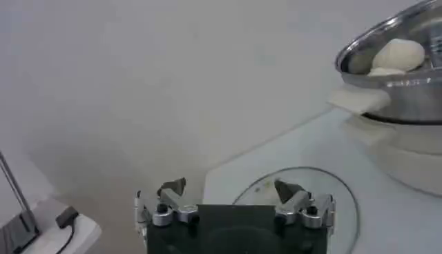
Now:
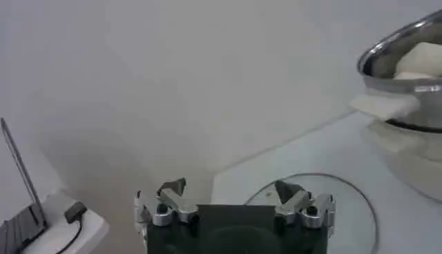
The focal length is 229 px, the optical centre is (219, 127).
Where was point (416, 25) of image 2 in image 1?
[387, 23]
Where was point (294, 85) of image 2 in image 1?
[279, 82]
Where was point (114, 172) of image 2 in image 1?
[105, 176]
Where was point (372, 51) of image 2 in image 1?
[349, 48]
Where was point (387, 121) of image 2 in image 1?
[364, 115]
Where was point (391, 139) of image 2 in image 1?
[367, 132]
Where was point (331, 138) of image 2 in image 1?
[316, 132]
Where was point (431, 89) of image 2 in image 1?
[402, 84]
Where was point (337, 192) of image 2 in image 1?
[322, 184]
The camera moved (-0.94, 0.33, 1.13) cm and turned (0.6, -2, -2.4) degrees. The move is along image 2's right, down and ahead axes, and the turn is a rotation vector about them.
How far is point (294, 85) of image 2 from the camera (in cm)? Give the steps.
In image 1: (279, 82)
Lens distortion: small
Corrected for the turn = (279, 82) rotated by (-0.6, 2, 2.4) degrees = (289, 87)
Disparity in x = 289 − 294 = -5 px, too small to triangulate
Depth ≈ 64.7 cm
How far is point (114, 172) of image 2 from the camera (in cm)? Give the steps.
In image 1: (105, 176)
Lens distortion: small
Corrected for the turn = (105, 176) rotated by (-0.6, 2, 2.4) degrees = (113, 173)
Disparity in x = 113 − 114 = -1 px, too small to triangulate
Depth ≈ 82.1 cm
